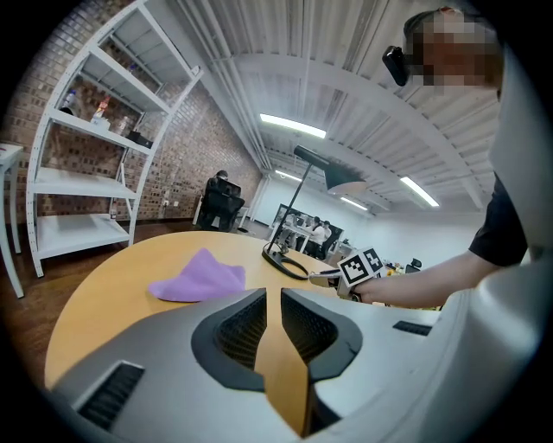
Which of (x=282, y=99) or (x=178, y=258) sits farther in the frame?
(x=282, y=99)

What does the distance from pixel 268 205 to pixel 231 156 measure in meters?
2.777

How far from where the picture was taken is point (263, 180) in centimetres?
561.4

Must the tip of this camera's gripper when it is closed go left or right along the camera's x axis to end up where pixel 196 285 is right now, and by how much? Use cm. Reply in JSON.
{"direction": "left", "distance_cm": 15.6}

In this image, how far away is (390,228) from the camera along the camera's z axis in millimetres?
3990

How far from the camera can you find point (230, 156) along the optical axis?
3.166 meters

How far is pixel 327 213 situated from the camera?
5.432 metres

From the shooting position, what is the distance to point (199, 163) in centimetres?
225.6

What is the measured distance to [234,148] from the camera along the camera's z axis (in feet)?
10.486

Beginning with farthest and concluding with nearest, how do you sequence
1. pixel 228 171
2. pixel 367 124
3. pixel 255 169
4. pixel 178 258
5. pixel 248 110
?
pixel 255 169 > pixel 228 171 > pixel 248 110 > pixel 367 124 > pixel 178 258

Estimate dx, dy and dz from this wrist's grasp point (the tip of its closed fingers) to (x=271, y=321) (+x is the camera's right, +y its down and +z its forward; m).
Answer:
(-0.019, 0.141, 0.110)

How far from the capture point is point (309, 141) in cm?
286.2

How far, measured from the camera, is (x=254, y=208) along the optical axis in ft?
18.708

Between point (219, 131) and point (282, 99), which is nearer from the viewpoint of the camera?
point (282, 99)

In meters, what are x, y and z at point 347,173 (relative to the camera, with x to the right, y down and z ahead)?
(0.239, -0.163, 0.400)

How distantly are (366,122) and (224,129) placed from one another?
286.3cm

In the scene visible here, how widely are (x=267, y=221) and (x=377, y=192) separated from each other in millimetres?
4542

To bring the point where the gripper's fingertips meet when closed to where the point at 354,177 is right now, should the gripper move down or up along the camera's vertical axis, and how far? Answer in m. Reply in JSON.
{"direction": "up", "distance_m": 0.198}

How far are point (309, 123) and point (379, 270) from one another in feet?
10.584

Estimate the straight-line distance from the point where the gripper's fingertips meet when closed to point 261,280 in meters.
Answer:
0.278

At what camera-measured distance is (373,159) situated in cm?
261.1

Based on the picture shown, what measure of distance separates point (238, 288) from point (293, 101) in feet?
9.965

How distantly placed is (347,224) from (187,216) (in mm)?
5703

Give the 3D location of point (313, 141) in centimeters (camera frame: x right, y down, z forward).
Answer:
(87.0, -193.7, 283.5)

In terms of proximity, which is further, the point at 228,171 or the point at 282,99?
the point at 228,171

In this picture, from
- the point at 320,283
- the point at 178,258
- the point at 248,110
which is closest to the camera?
the point at 178,258

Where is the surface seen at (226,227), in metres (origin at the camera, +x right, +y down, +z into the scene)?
(-0.748, 0.096, 1.881)
